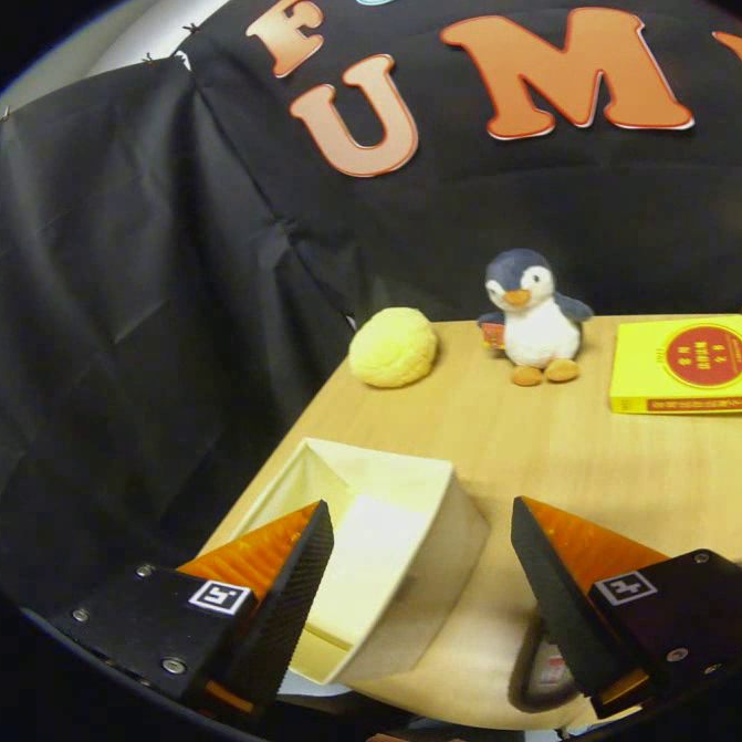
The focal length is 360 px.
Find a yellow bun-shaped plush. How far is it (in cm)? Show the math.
Pixel: (395, 340)
Endpoints: (349, 347), (437, 347)
Span in the image = 437 − 349 = 88 px
Physical span ≈ 14.9 cm
Distance = focal length × physical span ÷ span in the image = 360 × 14.9 ÷ 88 = 61.0 cm
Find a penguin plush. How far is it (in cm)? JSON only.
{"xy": [537, 314], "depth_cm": 48.8}
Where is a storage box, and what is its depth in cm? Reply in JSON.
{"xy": [435, 550], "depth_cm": 25.1}
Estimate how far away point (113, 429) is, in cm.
60.0
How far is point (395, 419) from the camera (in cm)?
58.5
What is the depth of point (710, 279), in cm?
49.0
